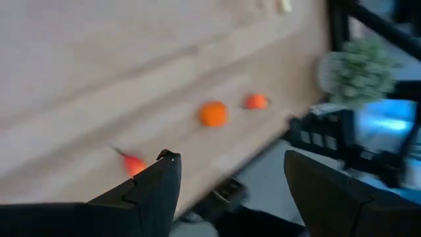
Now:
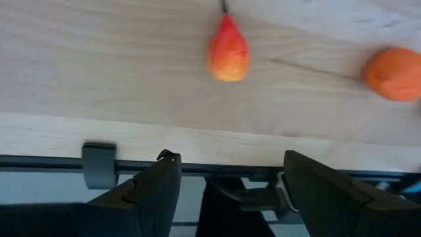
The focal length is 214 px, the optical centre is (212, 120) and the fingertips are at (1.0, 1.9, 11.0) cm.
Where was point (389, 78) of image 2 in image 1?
[209, 119]
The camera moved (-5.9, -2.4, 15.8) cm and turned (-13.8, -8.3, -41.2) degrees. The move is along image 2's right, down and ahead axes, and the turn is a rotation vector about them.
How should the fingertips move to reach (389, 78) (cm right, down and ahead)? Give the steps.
Same point in image 1: (209, 119)
Lens distortion: small
Corrected for the turn = (209, 119) rotated by (13.8, 8.3, 41.2) degrees = (258, 80)
Disparity in x = 258 - 389 = -131 px
Pixels from centre = 258 - 212 = 46 px
Depth = (focal length * move right - pixels from centre * move ahead) / disparity = (214 * (-5.9) - 46 * 15.8) / (-131) = (-1262.6 - 726.8) / (-131) = -1989.4 / (-131) = 15.2 cm
Right of the camera ~ 12.8 cm
Down from the camera ~ -3.0 cm
From the fingertips = (right, down, depth) - fingertips = (12.8, -3.0, 15.2) - (1.0, 1.9, 11.0) = (11.8, -4.9, 4.2) cm
Between the fingers? no
